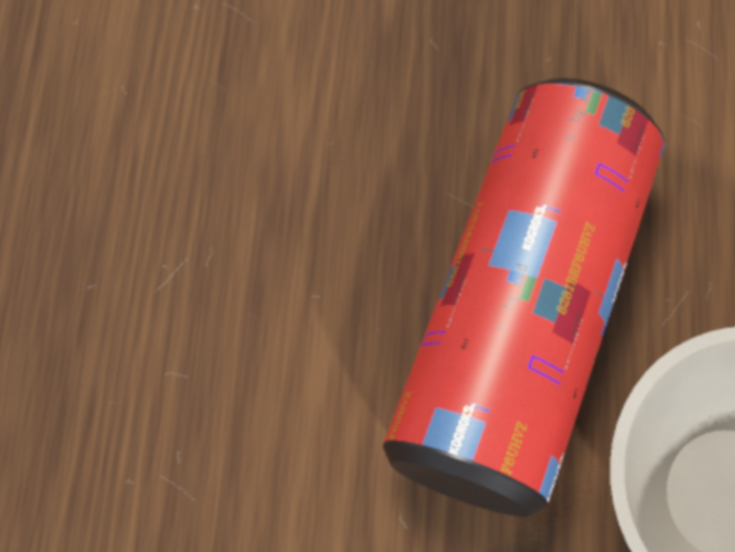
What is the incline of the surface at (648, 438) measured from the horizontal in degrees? approx. 59°
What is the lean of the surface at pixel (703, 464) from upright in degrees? approx. 90°
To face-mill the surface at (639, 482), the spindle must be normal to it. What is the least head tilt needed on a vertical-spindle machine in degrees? approx. 59°
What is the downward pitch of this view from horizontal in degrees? approx. 72°
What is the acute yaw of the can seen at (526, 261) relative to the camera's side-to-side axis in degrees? approx. 69°
